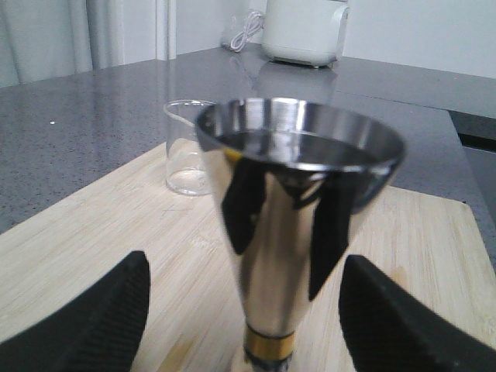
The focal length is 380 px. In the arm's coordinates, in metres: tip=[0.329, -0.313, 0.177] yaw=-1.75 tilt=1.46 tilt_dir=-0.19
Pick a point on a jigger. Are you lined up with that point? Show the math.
Jigger: pixel (297, 168)
Spot straight below the gripper: (247, 279)
Error right in the image ~ 0.006 m
Error up in the image ~ -0.027 m, after correcting for the viewing angle (in raw pixels, the point is above the landing spot)
Image right, in the arm's axes = (cos(yaw), sin(yaw)) = (cos(-1.75), sin(-1.75)) = (-0.178, -0.984)
Image up, in the arm's axes = (-sin(yaw), cos(yaw)) = (0.984, -0.178)
Move = error right * image right + error up * image up = 0.006 * (-0.178, -0.984) + (-0.027) * (0.984, -0.178) = (-0.028, -0.001) m
New position = tip + move = (0.329, -0.313) + (-0.028, -0.001) = (0.301, -0.314) m
Length of the move = sqrt((-0.028)**2 + (-0.001)**2) = 0.028 m
Lined up (within 0.02 m)? 0.028 >= 0.02, so no
